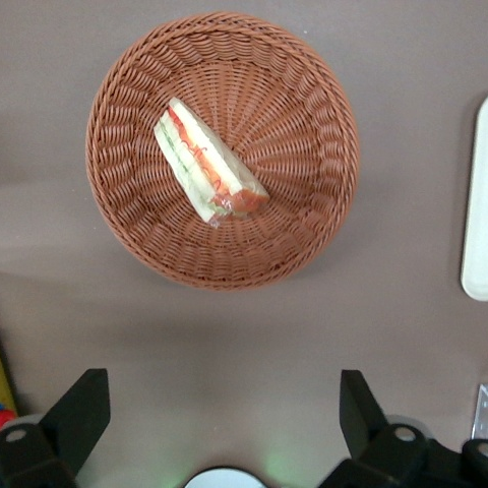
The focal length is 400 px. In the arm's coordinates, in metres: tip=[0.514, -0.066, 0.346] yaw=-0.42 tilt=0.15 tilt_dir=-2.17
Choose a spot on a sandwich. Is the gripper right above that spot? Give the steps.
Sandwich: pixel (224, 190)
Spot straight below the gripper: (251, 209)
Offset right in the picture ~ -0.022 m
Offset up in the picture ~ 0.039 m
Picture right, in the arm's axes = (cos(yaw), sin(yaw)) = (cos(-0.42), sin(-0.42)) = (0.913, -0.408)
Picture up, in the arm's axes = (-sin(yaw), cos(yaw)) = (0.408, 0.913)
Move = offset right * picture right + offset up * picture up = -0.022 * (0.913, -0.408) + 0.039 * (0.408, 0.913) = (-0.004, 0.045) m
Target = tip + move = (0.514, -0.066) + (-0.004, 0.045) = (0.510, -0.021) m
Length of the move = sqrt((-0.004)**2 + 0.045**2) = 0.045 m
Lined up (within 0.02 m)? 0.045 >= 0.02, so no
